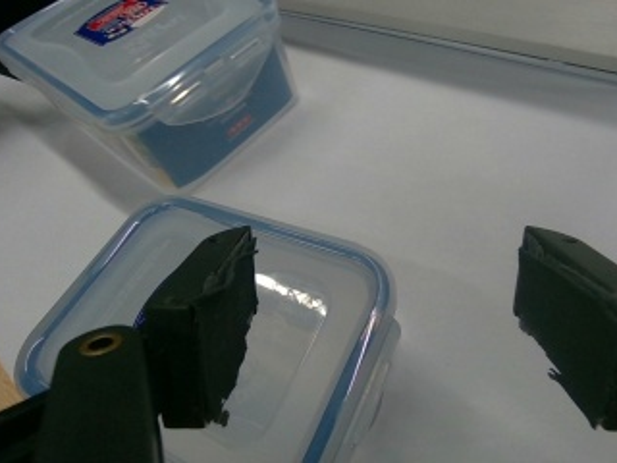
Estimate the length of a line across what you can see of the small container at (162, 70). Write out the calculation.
Real size ~ 14.7 cm
Edge pixels: (47, 95), (294, 95)
Size in pixels = 294 - 47 = 247 px
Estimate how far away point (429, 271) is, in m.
0.197
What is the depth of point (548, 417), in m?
0.152
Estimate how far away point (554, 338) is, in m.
0.086
